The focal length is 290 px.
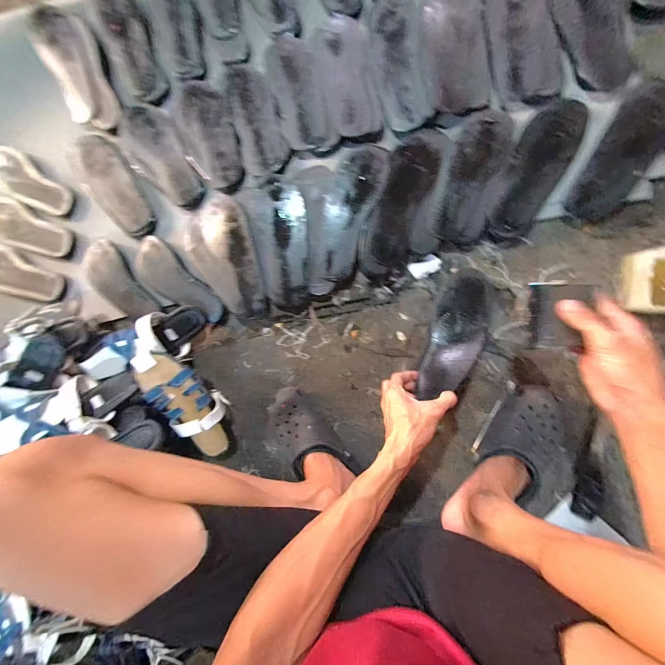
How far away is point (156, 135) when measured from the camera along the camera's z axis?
2.002 feet

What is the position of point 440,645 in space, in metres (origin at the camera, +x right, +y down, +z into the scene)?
(0.091, 0.265, 0.248)

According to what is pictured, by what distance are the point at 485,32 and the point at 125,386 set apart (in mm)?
918

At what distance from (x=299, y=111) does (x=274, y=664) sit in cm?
77.4

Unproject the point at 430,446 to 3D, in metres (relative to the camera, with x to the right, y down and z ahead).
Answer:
(0.185, 0.214, 0.555)

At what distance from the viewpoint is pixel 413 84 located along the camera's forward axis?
1.749 feet

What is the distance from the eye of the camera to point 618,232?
521 millimetres

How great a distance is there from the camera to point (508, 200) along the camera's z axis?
1.701 feet

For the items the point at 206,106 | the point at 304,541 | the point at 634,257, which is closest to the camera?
the point at 304,541

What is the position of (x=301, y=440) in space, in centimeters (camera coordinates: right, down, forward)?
(-5.6, 19.5, 53.2)

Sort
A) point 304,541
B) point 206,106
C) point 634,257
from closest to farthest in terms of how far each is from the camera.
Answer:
point 304,541
point 634,257
point 206,106

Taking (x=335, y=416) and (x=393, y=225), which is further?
(x=335, y=416)

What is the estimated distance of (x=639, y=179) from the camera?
0.49 metres

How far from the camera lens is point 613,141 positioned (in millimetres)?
493

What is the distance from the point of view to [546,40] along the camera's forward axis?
52.3 centimetres

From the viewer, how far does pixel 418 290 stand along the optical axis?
0.56 m

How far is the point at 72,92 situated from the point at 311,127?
1.794 feet

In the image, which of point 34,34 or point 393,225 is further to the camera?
point 34,34

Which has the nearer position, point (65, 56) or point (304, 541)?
point (304, 541)

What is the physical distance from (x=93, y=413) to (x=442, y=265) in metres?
0.67

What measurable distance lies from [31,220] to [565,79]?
109.9 centimetres

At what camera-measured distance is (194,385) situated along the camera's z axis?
54.7 cm

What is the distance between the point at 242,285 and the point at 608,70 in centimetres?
74.1
